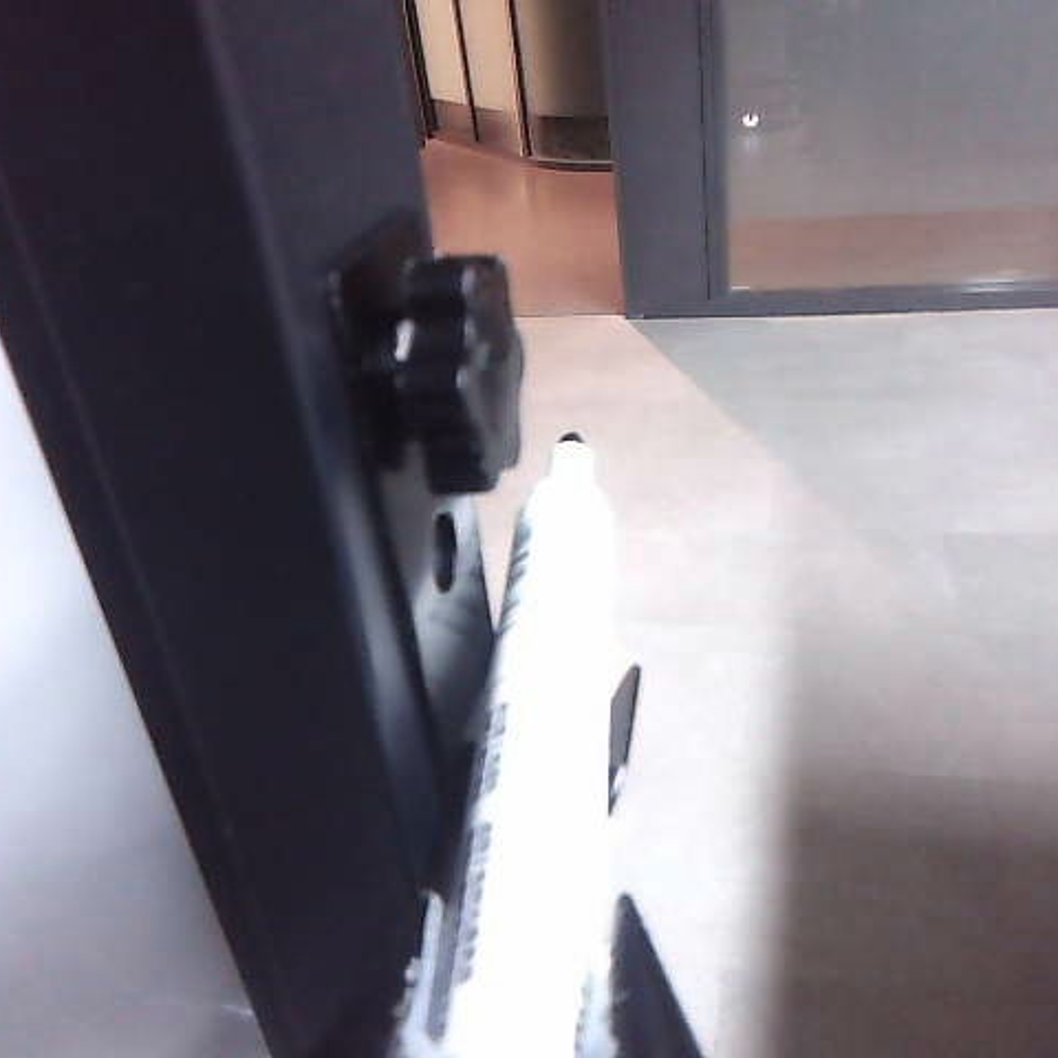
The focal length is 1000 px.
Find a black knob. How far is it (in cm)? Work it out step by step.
Pixel: (459, 358)
Opposite edges: (459, 256), (459, 492)
Size in pixels = 492 - 256 = 236 px
Actual size ≈ 2.3 cm
Distance from the camera = focal length × actual size / size in pixels = 1000 × 2.3 / 236 = 9.7 cm
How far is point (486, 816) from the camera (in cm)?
9.7
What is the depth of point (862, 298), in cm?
276.0
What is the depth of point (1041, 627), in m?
1.510
